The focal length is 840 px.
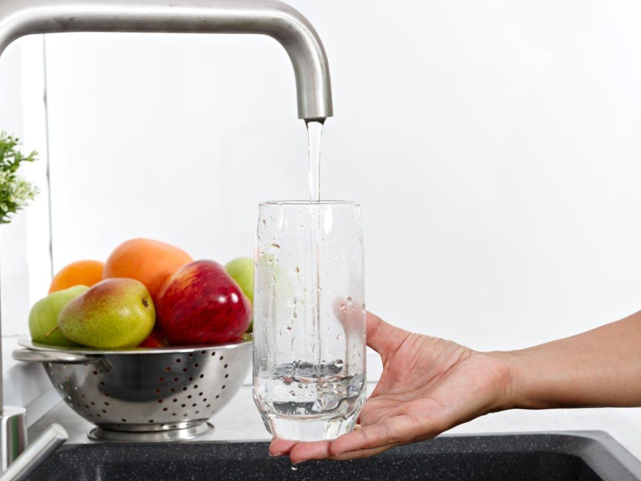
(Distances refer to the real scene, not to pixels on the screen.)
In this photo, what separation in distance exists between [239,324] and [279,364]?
1.08 ft

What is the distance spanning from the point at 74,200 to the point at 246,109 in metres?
0.32

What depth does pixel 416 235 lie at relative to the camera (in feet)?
4.69

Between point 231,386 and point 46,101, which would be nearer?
point 231,386

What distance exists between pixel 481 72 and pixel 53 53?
715 millimetres

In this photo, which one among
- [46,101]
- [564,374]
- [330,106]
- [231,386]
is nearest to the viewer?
[330,106]

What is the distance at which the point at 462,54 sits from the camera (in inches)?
55.9

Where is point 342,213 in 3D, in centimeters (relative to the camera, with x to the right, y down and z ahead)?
(1, -2, 55)

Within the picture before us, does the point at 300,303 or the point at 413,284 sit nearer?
the point at 300,303

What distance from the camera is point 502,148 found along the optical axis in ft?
4.67

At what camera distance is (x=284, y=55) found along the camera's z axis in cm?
138

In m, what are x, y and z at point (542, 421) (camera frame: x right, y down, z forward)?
(0.28, 0.23, 1.04)

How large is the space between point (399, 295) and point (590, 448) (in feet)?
2.00

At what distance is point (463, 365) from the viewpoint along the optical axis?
73 cm

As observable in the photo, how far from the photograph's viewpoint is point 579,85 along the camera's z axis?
143cm

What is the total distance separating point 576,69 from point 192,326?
0.88 metres

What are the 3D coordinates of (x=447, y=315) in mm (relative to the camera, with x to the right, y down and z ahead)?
(216, 129, 1433)

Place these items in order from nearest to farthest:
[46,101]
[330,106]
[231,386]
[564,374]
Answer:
[330,106] < [564,374] < [231,386] < [46,101]

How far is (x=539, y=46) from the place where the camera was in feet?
4.66

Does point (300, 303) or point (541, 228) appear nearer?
point (300, 303)

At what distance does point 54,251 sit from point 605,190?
94 centimetres

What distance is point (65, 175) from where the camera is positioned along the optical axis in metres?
1.39

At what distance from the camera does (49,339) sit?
0.91 m
